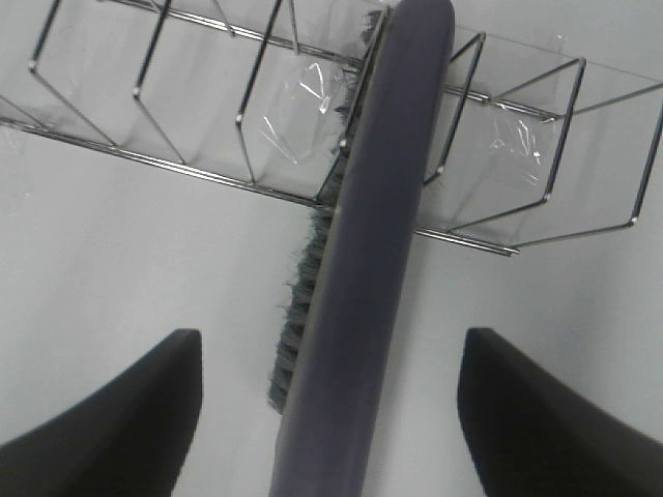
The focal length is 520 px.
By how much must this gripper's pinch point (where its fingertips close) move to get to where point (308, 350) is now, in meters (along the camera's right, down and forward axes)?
(-0.009, 0.011, 0.064)

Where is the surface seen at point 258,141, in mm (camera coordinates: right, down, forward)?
(-40, -48, 281)

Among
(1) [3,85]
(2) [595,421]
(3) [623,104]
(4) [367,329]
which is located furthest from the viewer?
(3) [623,104]

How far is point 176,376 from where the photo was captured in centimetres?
10.4

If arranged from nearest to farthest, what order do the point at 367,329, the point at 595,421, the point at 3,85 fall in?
the point at 595,421
the point at 367,329
the point at 3,85

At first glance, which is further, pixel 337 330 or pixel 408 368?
pixel 408 368

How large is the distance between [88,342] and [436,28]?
0.223 metres

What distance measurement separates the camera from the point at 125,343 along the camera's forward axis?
0.269 m

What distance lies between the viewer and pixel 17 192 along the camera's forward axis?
10.54 inches

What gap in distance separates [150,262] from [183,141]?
0.067 meters

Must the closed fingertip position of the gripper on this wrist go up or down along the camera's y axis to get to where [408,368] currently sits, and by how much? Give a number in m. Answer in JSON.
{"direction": "down", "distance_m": 0.043}

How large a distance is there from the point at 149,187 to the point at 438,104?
0.159m

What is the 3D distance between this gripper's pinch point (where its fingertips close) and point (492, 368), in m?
0.036

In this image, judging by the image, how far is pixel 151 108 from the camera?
0.909ft

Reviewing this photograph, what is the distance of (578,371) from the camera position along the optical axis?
0.942ft

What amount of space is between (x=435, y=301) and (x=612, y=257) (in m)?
0.103

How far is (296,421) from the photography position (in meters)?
0.174

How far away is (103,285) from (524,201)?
0.756 ft

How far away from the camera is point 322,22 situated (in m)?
0.285

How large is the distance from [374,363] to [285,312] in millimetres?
111

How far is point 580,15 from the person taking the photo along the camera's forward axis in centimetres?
29.4

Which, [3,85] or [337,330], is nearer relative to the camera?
[337,330]

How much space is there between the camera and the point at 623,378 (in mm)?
289

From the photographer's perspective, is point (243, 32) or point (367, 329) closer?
point (367, 329)

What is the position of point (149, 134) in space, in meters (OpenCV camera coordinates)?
(-0.097, -0.051, 0.276)

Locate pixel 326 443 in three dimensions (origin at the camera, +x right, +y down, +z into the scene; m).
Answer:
(-0.002, 0.068, 0.165)

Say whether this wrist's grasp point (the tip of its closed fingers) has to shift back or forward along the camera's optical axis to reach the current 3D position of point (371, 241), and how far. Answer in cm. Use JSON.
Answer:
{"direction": "forward", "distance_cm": 6.1}
